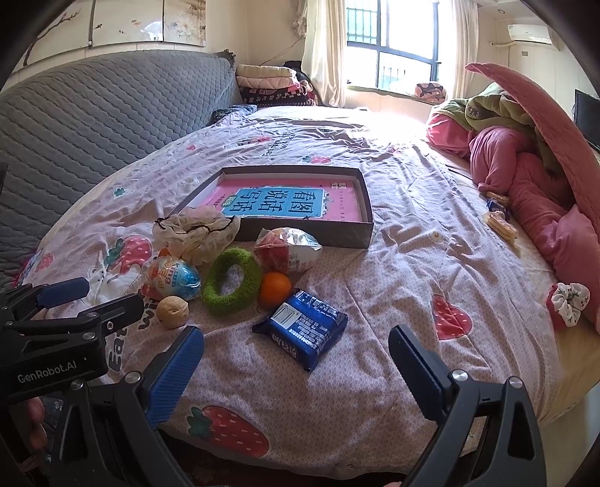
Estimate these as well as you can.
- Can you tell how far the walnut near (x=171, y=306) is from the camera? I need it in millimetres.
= 197
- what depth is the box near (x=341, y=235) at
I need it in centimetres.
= 28.5
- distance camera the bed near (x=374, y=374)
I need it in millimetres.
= 173
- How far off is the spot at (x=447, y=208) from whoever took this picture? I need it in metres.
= 0.377
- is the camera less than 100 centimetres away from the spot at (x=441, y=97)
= nope
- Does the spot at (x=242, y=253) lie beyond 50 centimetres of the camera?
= nope
